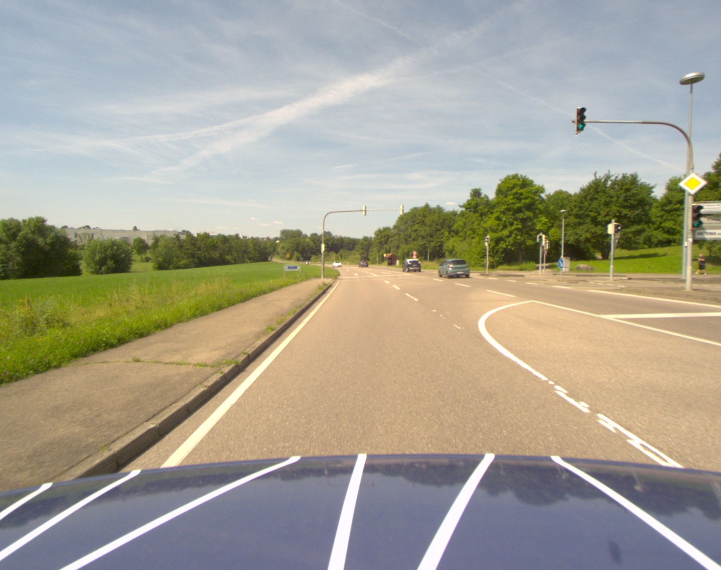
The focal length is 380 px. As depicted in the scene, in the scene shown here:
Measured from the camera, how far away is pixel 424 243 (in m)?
75.1

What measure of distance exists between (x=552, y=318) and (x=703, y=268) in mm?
33863

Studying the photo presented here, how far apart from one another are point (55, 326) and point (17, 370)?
337 cm

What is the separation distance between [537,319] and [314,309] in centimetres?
721

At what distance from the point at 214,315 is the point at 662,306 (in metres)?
13.4

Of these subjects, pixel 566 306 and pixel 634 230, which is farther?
pixel 634 230

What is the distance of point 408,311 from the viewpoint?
12270mm

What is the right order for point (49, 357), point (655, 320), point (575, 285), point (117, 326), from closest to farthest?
point (49, 357) → point (117, 326) → point (655, 320) → point (575, 285)

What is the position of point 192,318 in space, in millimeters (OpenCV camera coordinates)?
(-4316, 845, 9801)

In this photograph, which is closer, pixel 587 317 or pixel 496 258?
pixel 587 317

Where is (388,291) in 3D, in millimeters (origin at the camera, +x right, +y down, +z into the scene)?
(1477, 307, 19636)

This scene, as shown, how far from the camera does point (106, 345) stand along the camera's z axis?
21.2 feet

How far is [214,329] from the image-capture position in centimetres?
874

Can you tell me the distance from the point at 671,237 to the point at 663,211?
4.48m

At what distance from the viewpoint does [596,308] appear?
11.4 metres

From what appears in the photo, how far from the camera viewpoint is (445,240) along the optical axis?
6444 cm

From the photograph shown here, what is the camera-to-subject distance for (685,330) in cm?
789

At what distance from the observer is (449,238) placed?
64524mm

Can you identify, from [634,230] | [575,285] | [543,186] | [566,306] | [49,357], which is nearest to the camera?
[49,357]

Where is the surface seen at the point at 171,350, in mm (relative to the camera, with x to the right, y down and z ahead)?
(-3377, 1156, 6861)

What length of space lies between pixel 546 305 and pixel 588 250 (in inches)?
2301

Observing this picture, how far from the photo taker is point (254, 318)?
10.3 metres

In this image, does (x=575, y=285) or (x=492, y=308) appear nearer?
(x=492, y=308)
